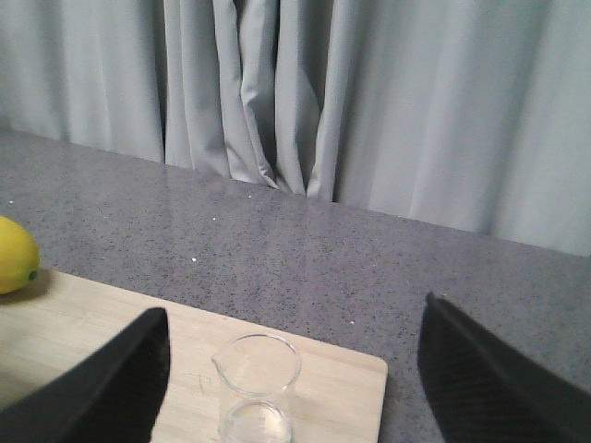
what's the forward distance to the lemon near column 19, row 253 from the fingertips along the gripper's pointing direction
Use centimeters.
Approximately 23.6 centimetres.

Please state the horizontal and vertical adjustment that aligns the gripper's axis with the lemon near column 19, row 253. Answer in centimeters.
22.2 centimetres to the left, then 9.0 centimetres down.

